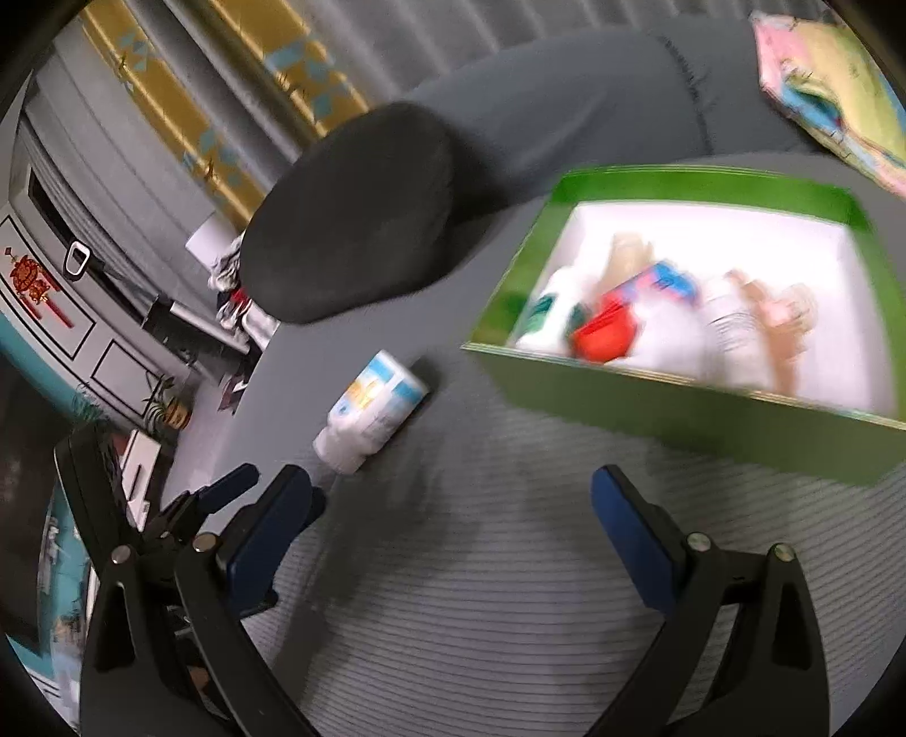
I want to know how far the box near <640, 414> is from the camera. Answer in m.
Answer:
0.160 m.
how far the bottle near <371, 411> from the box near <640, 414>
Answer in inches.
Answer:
7.2 in.
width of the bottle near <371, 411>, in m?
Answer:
0.050 m.
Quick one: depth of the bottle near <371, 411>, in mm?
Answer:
252 mm.
